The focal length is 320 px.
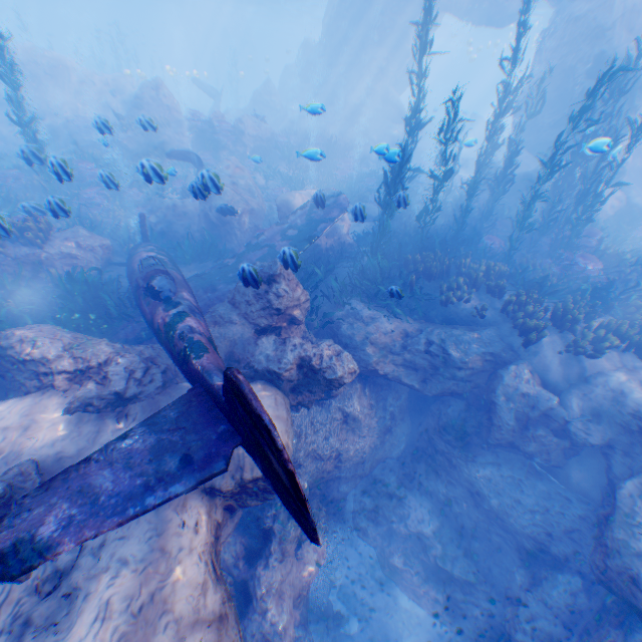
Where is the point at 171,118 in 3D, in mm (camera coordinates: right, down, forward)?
(-9468, -12761, 20266)

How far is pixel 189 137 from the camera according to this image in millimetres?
19188

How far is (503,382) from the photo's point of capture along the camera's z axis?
339 inches

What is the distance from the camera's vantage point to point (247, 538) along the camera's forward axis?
6855 millimetres

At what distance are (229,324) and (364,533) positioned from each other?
8.68m

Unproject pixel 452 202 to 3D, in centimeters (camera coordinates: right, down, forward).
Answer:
(794, -716, 1933)

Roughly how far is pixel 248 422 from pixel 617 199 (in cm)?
2173

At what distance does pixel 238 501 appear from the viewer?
5484 millimetres

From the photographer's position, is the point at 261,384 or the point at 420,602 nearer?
the point at 261,384

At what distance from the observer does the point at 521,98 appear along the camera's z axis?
1855 cm

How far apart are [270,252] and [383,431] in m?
6.65

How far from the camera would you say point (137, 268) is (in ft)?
28.3

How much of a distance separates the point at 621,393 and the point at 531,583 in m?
5.53

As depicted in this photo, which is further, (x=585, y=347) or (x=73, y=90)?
(x=73, y=90)

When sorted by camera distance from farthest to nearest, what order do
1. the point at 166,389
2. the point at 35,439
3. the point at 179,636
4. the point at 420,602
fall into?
the point at 420,602
the point at 166,389
the point at 35,439
the point at 179,636

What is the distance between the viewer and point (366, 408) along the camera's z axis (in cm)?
954

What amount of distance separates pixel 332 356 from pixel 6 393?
6762 mm

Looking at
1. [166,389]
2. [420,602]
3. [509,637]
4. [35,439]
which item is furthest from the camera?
[420,602]

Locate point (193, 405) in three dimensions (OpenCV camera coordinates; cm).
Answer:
(-179, 119, 450)

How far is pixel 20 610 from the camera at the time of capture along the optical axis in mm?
3770

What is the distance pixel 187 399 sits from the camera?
15.1 ft

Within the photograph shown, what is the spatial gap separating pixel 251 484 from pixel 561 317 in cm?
944

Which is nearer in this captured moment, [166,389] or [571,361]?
[166,389]
